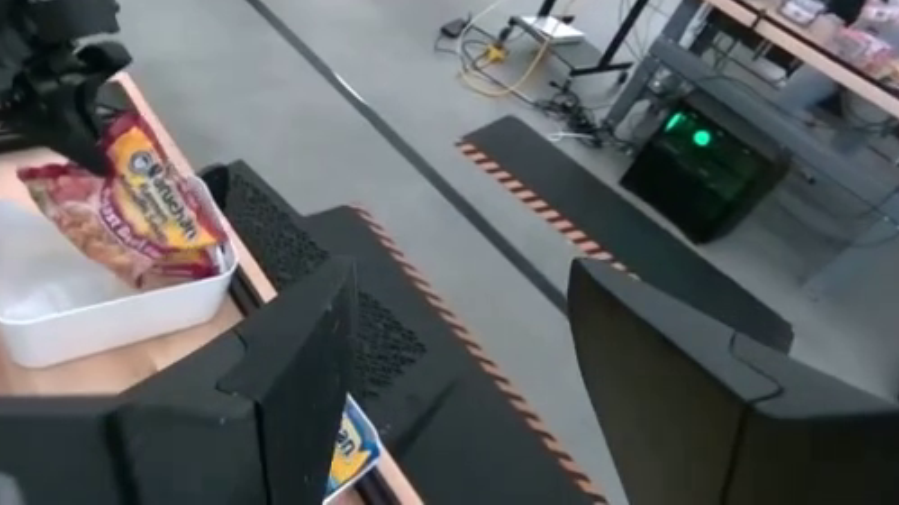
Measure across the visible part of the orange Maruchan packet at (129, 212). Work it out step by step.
True span ≈ 10.3 cm
Edges: (80, 248), (180, 177)
Apparent span = √((180 − 80)² + (248 − 177)²) = 123 px
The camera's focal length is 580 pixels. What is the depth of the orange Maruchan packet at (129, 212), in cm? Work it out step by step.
Distance = focal length × true span ÷ apparent span = 580 × 10.3 ÷ 123 = 48.6 cm
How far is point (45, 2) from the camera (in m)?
0.428
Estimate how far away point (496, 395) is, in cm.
159.3
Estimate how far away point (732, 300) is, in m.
2.279
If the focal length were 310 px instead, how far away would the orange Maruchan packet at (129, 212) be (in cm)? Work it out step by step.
Distance = focal length × true span ÷ apparent span = 310 × 10.3 ÷ 123 = 26.0 cm
